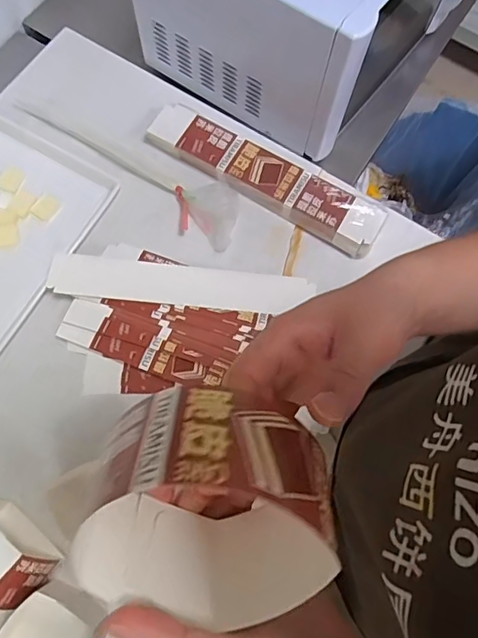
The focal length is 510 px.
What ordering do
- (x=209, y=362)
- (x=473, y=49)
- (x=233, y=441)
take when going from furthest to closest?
1. (x=473, y=49)
2. (x=209, y=362)
3. (x=233, y=441)

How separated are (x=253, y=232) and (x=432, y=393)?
367 mm

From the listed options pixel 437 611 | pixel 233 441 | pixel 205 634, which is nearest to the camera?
pixel 233 441

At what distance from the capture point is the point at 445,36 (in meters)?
0.79

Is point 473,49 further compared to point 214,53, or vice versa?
point 473,49

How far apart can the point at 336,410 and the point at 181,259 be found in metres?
0.48

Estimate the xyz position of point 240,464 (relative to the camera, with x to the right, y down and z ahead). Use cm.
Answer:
(0.1, 5.7, 21.0)

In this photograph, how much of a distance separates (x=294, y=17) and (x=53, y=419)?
0.55 meters

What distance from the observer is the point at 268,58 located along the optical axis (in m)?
0.62

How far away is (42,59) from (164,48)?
23.9 cm

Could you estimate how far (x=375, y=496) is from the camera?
0.39 meters

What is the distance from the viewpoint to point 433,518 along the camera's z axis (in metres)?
0.33

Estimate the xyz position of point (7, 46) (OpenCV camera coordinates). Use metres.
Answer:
(-0.376, -0.445, 0.800)

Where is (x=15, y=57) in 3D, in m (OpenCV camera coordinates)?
(-0.368, -0.434, 0.814)

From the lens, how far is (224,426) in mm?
226

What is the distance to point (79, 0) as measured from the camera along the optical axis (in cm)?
78.5

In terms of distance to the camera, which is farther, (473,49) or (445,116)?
(473,49)

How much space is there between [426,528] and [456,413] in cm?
7.7

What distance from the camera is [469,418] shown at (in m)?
0.34

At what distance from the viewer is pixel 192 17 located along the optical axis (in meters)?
0.62

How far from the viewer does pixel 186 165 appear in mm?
724

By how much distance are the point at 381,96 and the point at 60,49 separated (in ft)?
1.80

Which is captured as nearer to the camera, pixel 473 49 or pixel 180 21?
pixel 180 21
